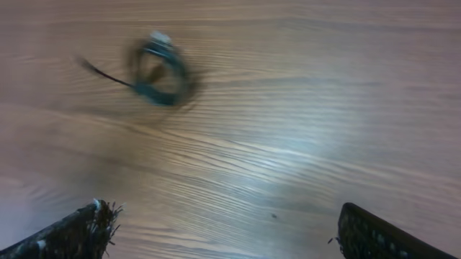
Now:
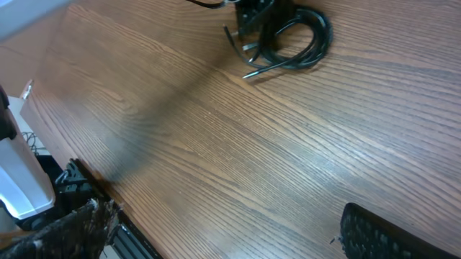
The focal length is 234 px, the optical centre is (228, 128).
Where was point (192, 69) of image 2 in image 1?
[96, 129]
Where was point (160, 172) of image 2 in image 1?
hidden
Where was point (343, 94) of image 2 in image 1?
[237, 115]
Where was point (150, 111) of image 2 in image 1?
[61, 186]
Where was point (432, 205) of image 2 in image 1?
[329, 185]
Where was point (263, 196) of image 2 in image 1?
[200, 232]
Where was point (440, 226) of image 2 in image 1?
[340, 200]
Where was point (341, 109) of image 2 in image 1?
[240, 128]
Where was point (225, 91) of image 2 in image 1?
[134, 142]
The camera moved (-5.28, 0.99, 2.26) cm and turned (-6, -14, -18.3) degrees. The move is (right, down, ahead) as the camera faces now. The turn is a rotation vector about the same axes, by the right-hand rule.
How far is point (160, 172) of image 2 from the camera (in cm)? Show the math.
Same point in image 1: hidden, so can't triangulate
Depth: about 48.0 cm
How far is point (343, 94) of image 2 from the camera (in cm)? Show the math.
Same point in image 1: (237, 115)
Lens distortion: small
With the camera's turn undone = (237, 115) rotated by (6, 14, 18.3) degrees = (303, 103)
Shift in x = 303 - 343 = -40 px
Pixels from centre = 303 - 228 = 75 px
Depth = (focal length * move right - pixels from centre * move ahead) / shift = (234 * (-5.28) - 75 * 2.26) / (-40) = (-1235.52 - 169.5) / (-40) = -1405.02 / (-40) = 35.1 cm
